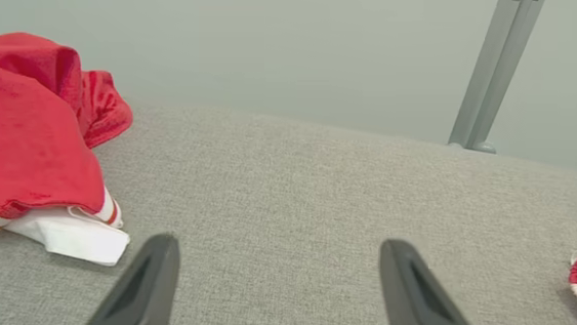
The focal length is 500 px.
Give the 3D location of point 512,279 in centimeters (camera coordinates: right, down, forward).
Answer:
(13.5, 7.1, 30.0)

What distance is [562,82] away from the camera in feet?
2.522

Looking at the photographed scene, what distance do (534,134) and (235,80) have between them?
47.3 cm

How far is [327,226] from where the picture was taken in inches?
12.67

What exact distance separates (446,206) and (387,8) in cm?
42.8

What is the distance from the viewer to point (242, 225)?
30.9 cm

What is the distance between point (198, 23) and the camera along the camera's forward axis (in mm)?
738

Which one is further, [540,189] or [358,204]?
[540,189]

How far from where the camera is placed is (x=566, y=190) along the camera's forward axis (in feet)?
1.427

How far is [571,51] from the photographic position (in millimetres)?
748

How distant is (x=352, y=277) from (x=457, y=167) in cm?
20.3

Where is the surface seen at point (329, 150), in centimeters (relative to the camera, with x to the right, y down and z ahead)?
(3.4, -1.0, 42.7)

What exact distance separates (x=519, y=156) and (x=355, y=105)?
0.283 metres

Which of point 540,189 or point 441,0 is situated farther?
point 441,0

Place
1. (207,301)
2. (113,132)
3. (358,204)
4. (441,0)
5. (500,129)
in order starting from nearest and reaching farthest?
(207,301)
(358,204)
(113,132)
(441,0)
(500,129)

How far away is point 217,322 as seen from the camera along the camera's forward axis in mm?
238

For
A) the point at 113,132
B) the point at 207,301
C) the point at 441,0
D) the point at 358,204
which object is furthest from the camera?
the point at 441,0

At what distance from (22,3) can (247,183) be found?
22.61 inches

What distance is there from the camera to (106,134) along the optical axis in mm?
388

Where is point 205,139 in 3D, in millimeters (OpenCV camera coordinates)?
(-68, -18, 409)

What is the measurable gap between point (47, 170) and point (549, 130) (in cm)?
75.8

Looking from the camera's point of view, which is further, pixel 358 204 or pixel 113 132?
pixel 113 132

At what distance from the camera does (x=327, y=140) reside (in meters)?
0.451
